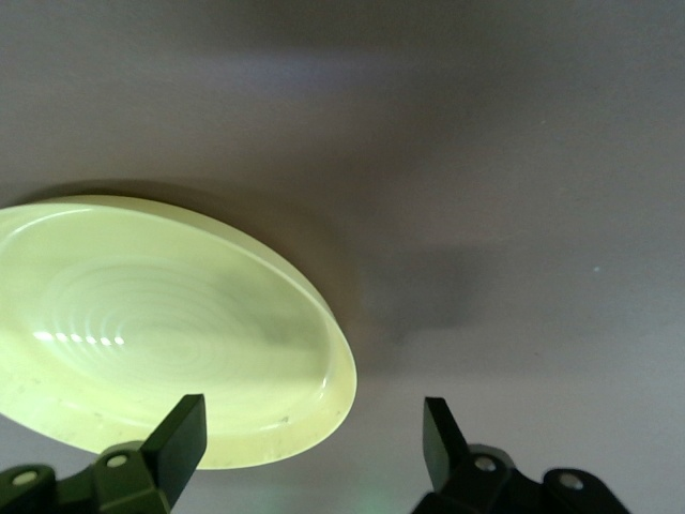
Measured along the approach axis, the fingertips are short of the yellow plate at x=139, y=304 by 2.5 centimetres.
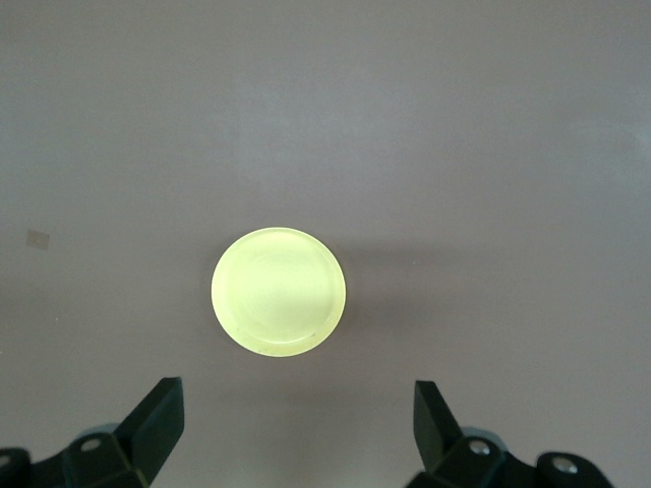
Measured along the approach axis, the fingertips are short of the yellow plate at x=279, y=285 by 39.5 centimetres.
